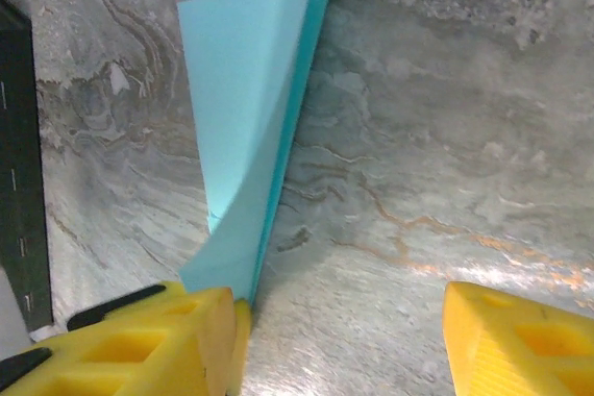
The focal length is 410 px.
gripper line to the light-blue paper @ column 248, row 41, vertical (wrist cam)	Up 42 millimetres.
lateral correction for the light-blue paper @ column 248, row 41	Left 35 millimetres.
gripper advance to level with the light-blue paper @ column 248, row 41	95 millimetres.
